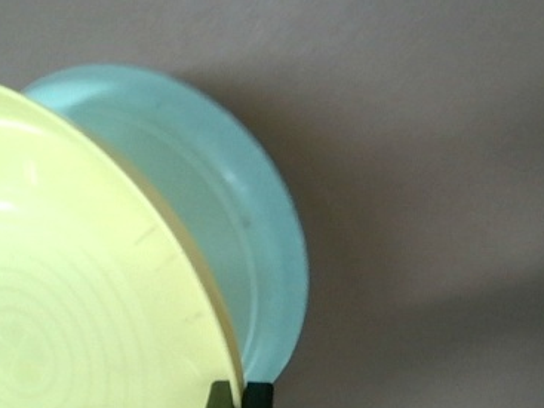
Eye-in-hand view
[INFO] range to the green plate seen at (21, 312): 19.7 cm
[INFO] depth to the spot at pixel (143, 223): 16.7 cm
[INFO] camera depth of the spot at pixel (340, 138): 22.7 cm
[INFO] the spot at pixel (138, 306) depth: 17.7 cm
[INFO] spatial distance the spot at pixel (138, 306) to the green plate seen at (21, 312): 4.9 cm
[INFO] closest to lens, the spot at pixel (89, 147) or the spot at pixel (389, 266): the spot at pixel (89, 147)
